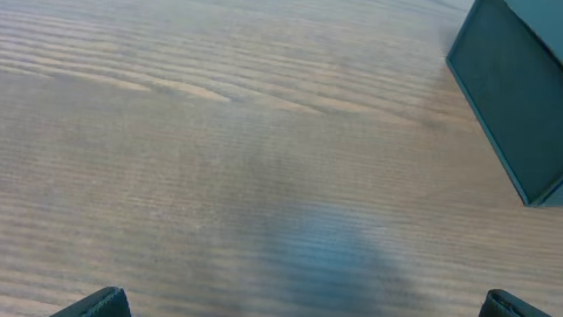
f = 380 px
**Up or down, in the image from the gripper's camera, to point the fingers at the box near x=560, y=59?**
up

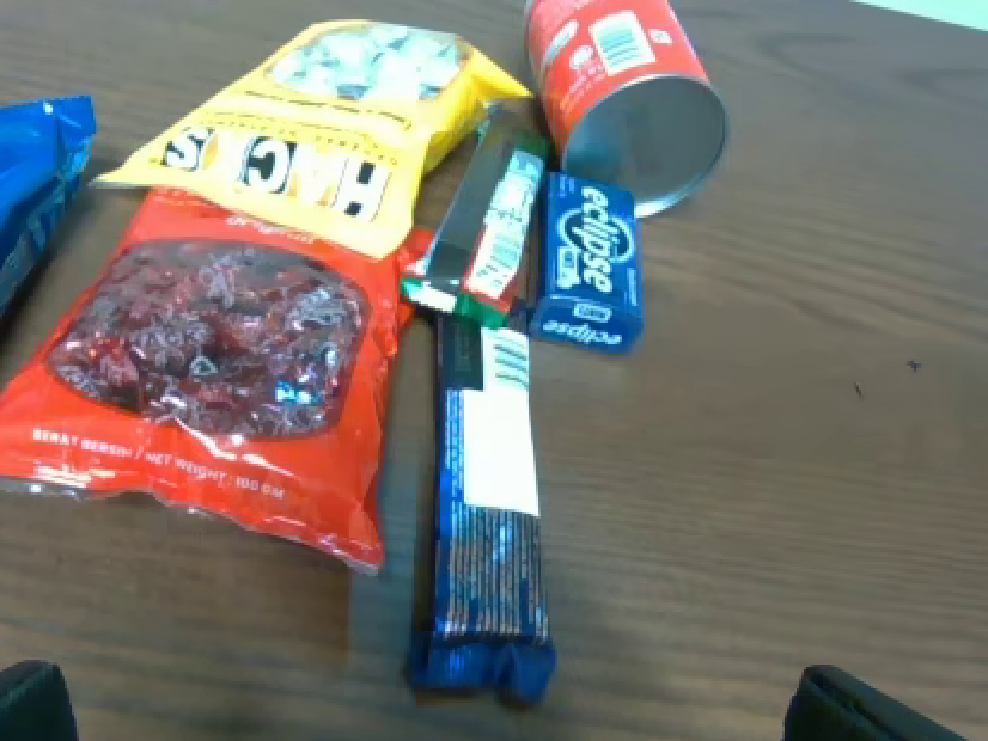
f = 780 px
**Up or down, in the image from the gripper's camera, to point the fingers at the yellow packet?**
up

